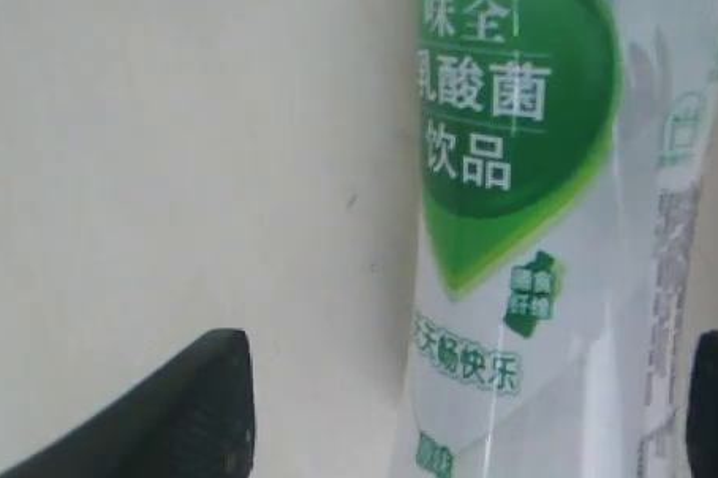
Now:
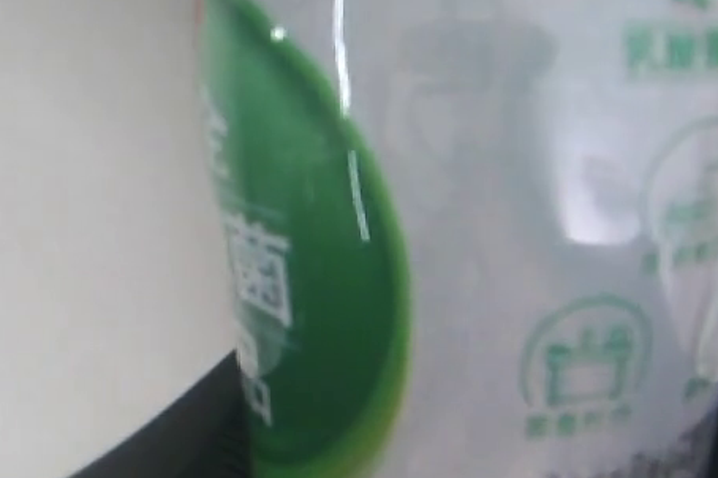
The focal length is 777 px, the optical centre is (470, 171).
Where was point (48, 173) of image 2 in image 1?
[40, 174]
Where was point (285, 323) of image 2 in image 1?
moved
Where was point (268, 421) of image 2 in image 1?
on the gripper
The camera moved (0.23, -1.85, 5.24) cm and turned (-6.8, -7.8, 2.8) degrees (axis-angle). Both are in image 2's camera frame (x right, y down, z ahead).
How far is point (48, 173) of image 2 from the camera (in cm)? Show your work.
Match in image 1: (40, 174)
Lens distortion: small
Corrected for the turn = (40, 174) rotated by (6.8, 7.8, -2.8) degrees = (166, 101)
Shift in x = 166 - 48 = 118 px
Pixels from centre = 166 - 470 = -304 px
Depth = (focal length · move right - pixels from centre · move ahead) / shift = (777 · 0.23 - (-304) · 5.24) / 118 = (178.71 - (-1592.96)) / 118 = 1771.67 / 118 = 15.0 cm
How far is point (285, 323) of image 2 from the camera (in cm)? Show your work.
Match in image 1: it moved, so can't triangulate
Estimated depth ≈ 8.1 cm
